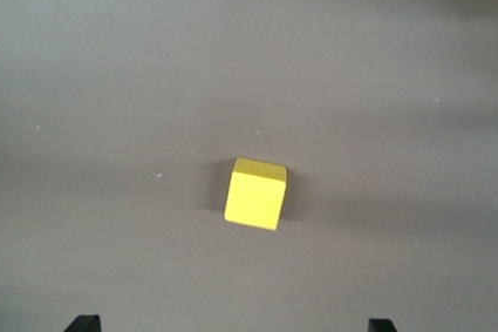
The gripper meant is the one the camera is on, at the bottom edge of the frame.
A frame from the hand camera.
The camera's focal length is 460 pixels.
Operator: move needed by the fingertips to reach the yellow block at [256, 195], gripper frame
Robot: Right: 0.1 centimeters, up: 0.2 centimeters and forward: 25.7 centimeters
